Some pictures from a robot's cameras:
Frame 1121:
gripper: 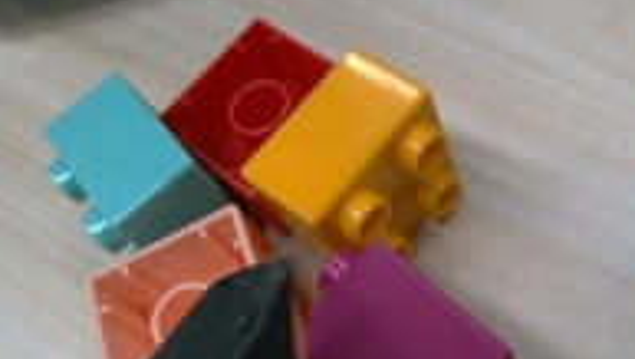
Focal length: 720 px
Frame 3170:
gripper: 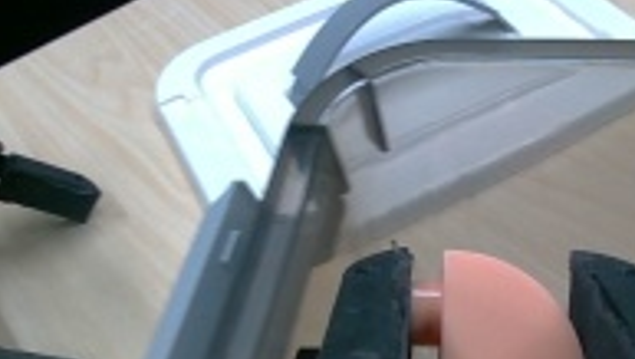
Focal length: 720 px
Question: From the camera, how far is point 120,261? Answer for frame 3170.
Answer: 336 millimetres

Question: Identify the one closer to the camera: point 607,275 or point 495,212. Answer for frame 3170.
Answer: point 607,275

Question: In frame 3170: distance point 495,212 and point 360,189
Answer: 51 millimetres

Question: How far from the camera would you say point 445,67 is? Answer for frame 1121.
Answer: 167 millimetres

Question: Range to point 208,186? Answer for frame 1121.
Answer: 140 millimetres

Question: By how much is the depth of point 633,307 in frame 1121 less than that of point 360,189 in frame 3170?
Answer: 69 millimetres

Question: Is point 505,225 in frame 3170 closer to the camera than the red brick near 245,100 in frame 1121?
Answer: no

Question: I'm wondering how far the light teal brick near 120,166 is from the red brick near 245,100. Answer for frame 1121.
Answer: 29 millimetres

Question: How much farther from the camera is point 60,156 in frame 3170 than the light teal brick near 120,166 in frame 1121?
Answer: 255 millimetres

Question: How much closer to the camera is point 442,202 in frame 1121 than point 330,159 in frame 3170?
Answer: 38 millimetres

